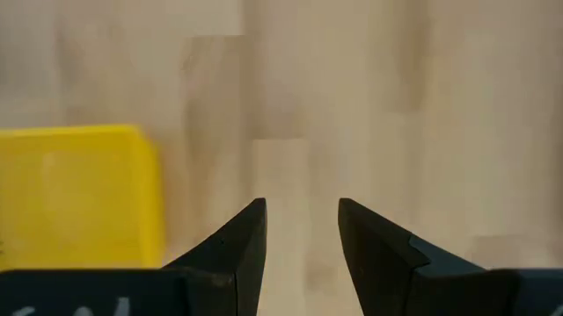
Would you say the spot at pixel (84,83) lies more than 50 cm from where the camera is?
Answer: no
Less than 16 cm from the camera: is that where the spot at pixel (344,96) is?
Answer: no
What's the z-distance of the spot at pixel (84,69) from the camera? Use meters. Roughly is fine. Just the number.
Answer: 0.21
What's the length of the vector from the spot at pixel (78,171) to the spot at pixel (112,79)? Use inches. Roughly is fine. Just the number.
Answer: 3
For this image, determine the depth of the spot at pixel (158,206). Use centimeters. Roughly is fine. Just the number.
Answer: 22
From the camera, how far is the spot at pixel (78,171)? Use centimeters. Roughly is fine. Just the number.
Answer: 22
